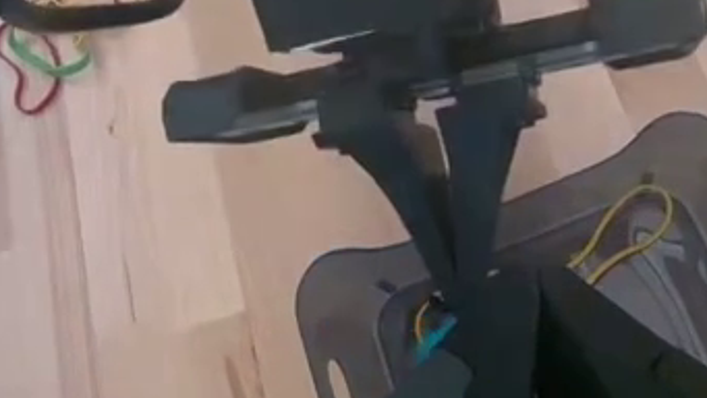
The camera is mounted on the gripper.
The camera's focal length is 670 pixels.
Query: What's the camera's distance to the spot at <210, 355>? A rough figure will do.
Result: roughly 38 cm
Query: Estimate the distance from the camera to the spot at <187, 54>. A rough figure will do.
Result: roughly 45 cm
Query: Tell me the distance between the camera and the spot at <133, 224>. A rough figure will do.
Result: roughly 43 cm
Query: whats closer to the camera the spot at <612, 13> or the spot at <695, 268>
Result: the spot at <612, 13>
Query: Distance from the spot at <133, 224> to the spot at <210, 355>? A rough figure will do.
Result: roughly 10 cm
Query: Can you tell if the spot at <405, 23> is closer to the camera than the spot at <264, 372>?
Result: yes
